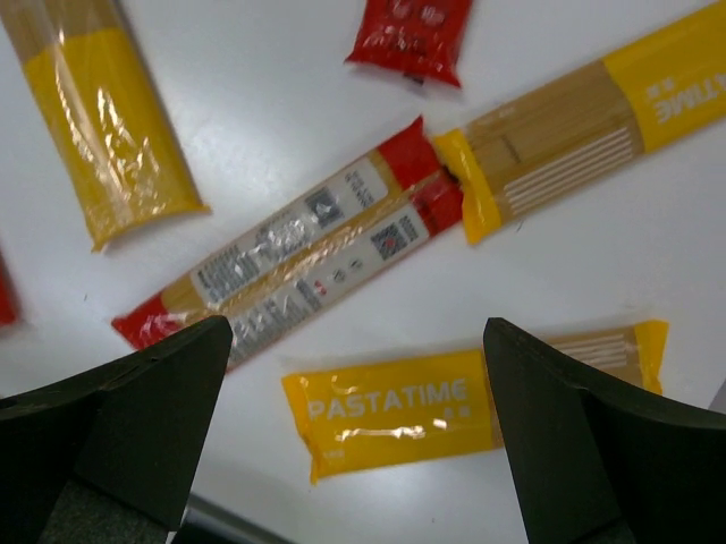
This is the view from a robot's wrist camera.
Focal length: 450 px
A vertical partition drawn in the image halfway between the yellow pack at (558, 138) and the red pack at (410, 36) splits the picture in two. Which part holds the yellow pack at (558, 138): right or left? Answer in JSON.
Answer: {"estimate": "right"}
If a push sent the red pack at (410, 36) sliding toward the yellow pack at (558, 138), which direction would it head from the camera's viewpoint, left or right? Answer in JSON.
Answer: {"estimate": "right"}
